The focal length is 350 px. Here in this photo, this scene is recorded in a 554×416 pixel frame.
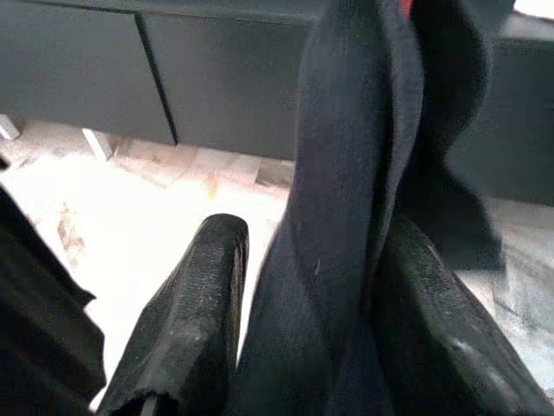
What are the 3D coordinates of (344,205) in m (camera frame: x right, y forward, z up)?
(0.013, 0.069, 0.000)

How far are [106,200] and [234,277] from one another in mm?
1066

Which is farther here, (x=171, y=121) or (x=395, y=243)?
(x=171, y=121)

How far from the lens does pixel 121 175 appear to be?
3.529 ft

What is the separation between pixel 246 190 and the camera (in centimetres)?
102.0

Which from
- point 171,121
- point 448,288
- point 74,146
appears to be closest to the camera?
point 448,288

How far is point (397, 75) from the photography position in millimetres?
69

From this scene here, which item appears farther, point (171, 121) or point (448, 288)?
point (171, 121)

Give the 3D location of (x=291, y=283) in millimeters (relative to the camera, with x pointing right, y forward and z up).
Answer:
(3, 70, -15)

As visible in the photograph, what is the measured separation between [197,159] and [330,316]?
1.08 m

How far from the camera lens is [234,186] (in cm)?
102.8

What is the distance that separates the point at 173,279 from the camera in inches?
2.56

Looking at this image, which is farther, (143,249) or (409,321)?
(143,249)

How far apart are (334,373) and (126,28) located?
0.76 metres

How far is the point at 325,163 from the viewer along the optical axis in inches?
2.81

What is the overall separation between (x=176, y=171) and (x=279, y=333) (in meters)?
1.06

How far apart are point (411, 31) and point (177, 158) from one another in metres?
1.10

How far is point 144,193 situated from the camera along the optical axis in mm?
1023

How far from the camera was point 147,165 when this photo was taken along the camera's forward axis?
109.7cm

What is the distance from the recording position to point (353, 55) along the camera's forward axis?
73mm

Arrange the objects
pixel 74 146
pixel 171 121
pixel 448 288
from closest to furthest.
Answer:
pixel 448 288 → pixel 171 121 → pixel 74 146

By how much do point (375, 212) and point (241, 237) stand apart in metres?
0.03

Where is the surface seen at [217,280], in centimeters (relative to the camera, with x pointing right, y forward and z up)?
(-1.1, 6.3, -1.3)
